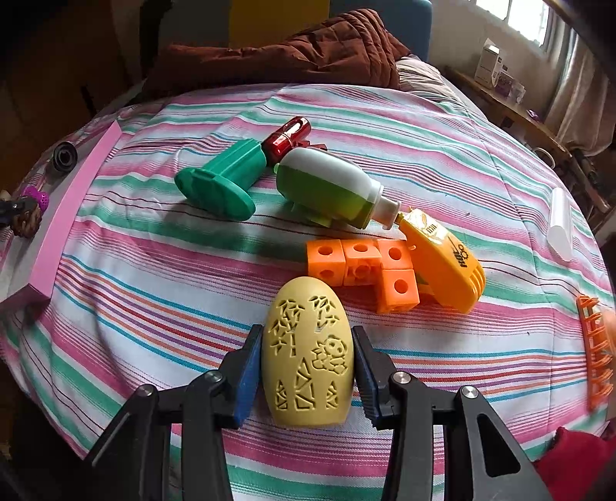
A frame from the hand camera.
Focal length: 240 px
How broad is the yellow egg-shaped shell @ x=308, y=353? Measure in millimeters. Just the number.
41

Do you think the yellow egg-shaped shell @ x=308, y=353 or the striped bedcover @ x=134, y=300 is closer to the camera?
yellow egg-shaped shell

